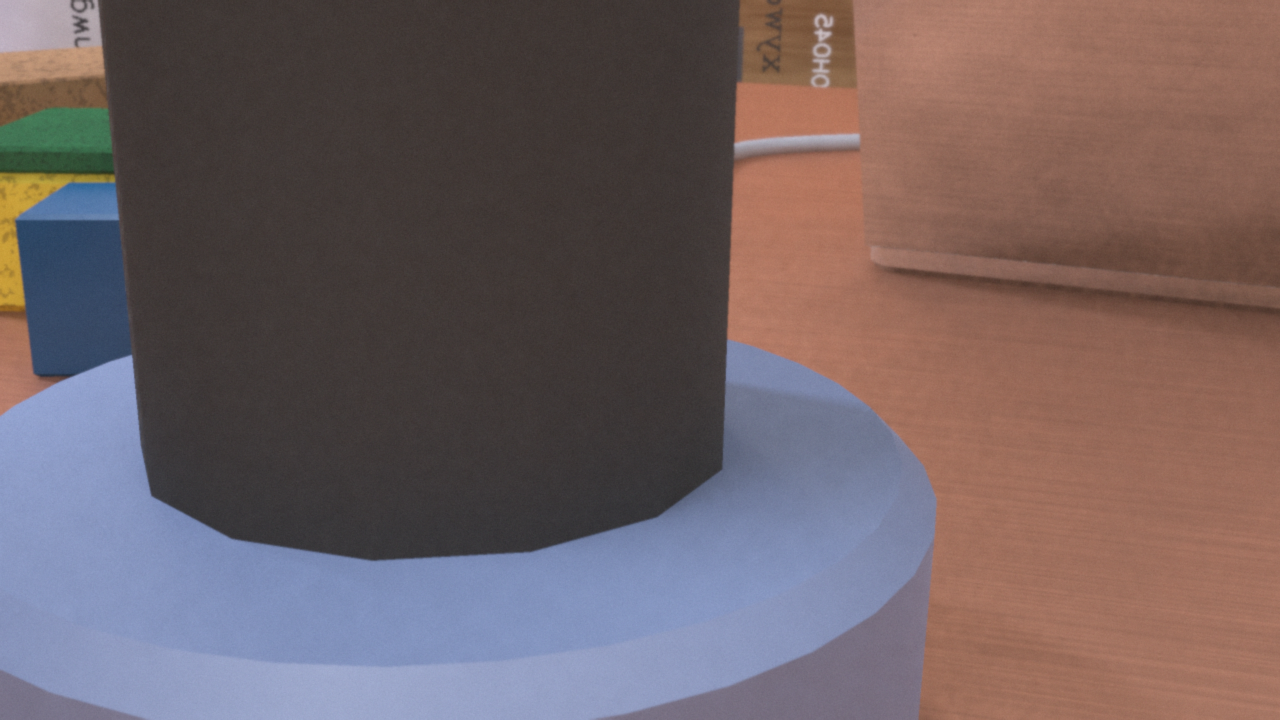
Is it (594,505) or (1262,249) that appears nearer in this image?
(594,505)

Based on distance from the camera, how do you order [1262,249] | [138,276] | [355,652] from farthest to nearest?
[1262,249]
[138,276]
[355,652]

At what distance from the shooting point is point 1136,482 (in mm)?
243

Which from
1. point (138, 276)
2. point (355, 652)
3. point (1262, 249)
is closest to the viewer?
point (355, 652)

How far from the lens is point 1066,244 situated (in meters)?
0.350

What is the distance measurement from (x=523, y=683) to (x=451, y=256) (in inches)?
1.43

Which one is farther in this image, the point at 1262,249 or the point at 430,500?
the point at 1262,249

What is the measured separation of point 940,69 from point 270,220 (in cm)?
23.5

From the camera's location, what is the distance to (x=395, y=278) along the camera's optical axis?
0.123 meters

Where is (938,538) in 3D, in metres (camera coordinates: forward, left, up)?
(0.220, -0.046, -0.027)

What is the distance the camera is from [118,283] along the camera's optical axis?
10.97 inches

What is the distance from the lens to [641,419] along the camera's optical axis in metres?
0.137

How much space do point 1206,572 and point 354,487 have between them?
13.7 centimetres

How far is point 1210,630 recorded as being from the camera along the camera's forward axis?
0.194 m

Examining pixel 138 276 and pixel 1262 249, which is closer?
pixel 138 276

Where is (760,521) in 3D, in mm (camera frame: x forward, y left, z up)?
(141, -12, -16)

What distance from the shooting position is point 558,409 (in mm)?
131

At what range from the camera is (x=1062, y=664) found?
0.185 metres

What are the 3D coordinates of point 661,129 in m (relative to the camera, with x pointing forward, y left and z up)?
(0.129, -0.002, 0.021)

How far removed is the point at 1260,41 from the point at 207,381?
0.247m

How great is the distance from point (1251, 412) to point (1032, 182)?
0.284 feet

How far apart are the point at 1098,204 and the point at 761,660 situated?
9.70 inches

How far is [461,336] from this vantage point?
12.6 cm
